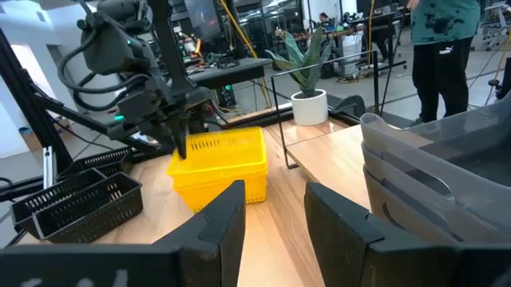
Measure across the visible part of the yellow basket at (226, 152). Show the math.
Real size ≈ 14.0 cm
Opposite edges: (172, 176), (267, 162)
Apparent size = √((267 − 172)² + (176 − 162)²) = 96 px
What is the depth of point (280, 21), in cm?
403.8
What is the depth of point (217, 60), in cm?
131.3
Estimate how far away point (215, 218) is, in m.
0.07
